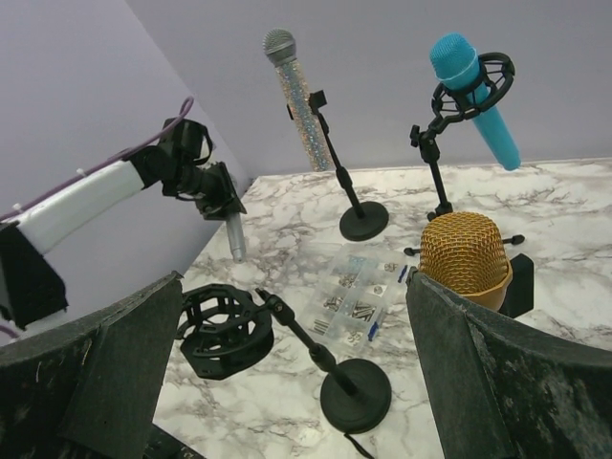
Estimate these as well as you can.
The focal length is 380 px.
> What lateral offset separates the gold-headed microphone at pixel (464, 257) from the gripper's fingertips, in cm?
8.4 right
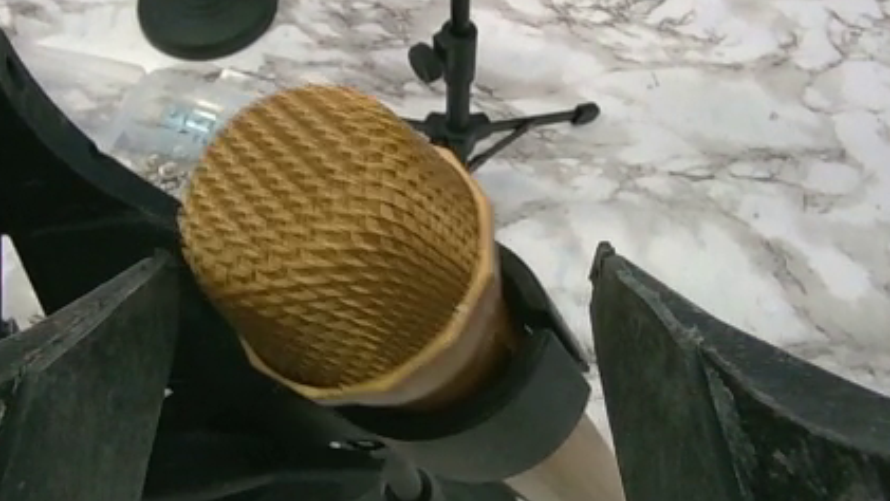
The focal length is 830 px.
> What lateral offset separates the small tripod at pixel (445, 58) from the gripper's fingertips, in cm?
2.3 right
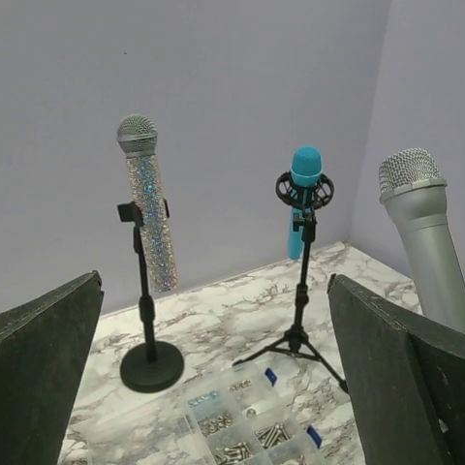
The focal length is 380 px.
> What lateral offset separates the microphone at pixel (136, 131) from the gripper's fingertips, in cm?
10.7 left
